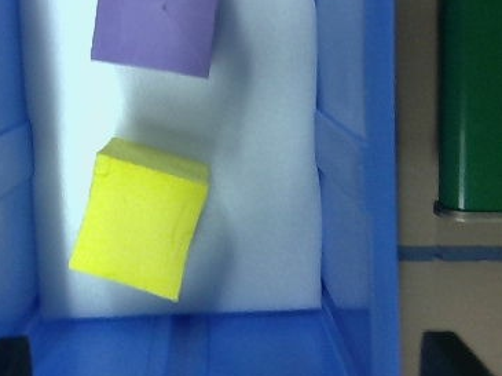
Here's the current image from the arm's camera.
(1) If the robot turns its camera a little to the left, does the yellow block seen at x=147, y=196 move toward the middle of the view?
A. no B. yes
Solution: B.
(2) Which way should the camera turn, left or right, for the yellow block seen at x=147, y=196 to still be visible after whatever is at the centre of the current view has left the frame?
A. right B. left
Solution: B.
